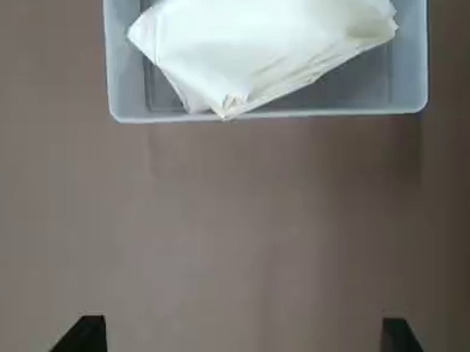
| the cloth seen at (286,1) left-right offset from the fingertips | 18 millimetres right |
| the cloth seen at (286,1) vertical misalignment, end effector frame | 185 millimetres up |
